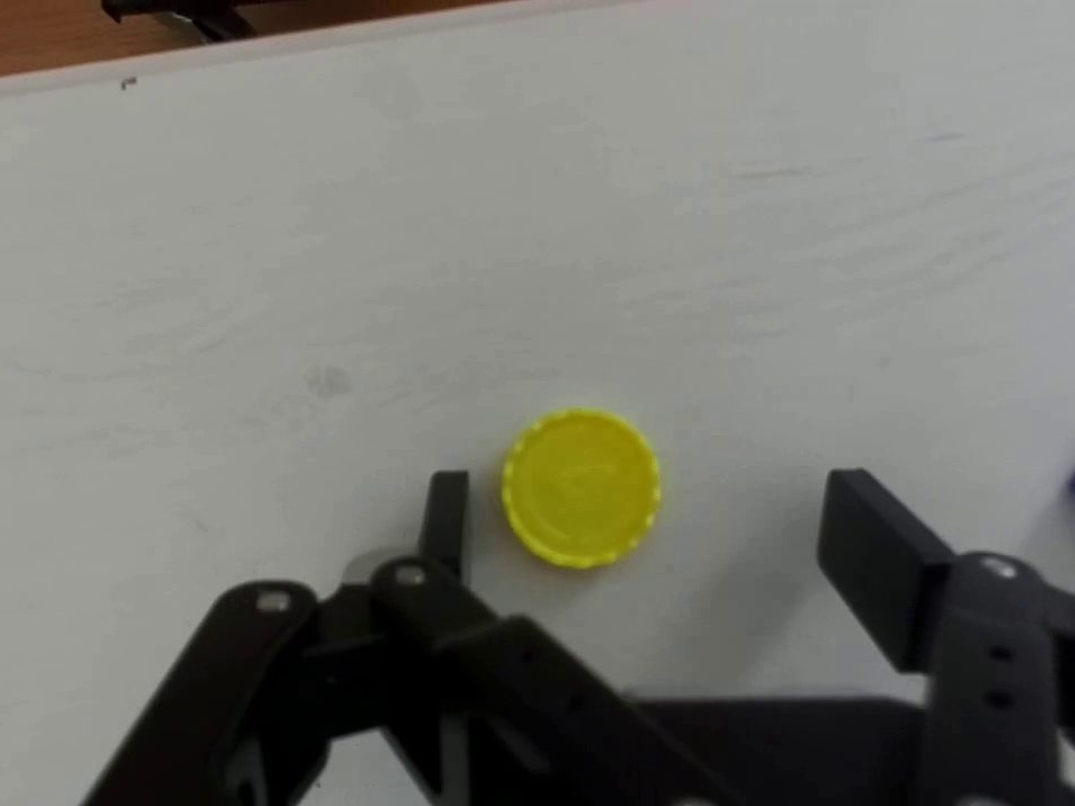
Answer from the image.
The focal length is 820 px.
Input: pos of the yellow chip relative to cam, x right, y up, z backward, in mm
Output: [16, -16, -164]
